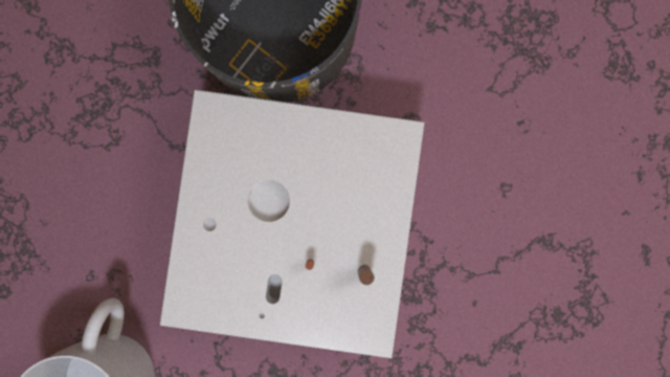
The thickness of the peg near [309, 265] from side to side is 0.6 cm.
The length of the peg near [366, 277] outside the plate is 2.9 cm.
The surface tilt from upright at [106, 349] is 2 deg.
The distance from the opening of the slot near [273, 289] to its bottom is 2.1 cm.
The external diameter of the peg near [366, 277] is 1.0 cm.
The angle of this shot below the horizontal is 89 deg.
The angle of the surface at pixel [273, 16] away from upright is 90 deg.
